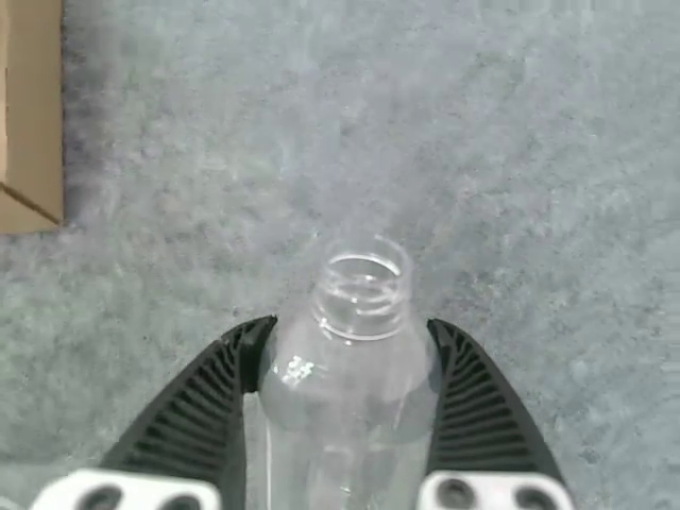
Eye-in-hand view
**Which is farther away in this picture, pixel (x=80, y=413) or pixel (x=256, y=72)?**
My answer is pixel (x=256, y=72).

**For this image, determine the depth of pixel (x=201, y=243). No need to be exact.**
Approximately 243 mm.

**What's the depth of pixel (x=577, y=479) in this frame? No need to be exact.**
227 mm or so.

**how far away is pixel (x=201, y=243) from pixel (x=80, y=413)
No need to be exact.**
Straight line: 96 mm.

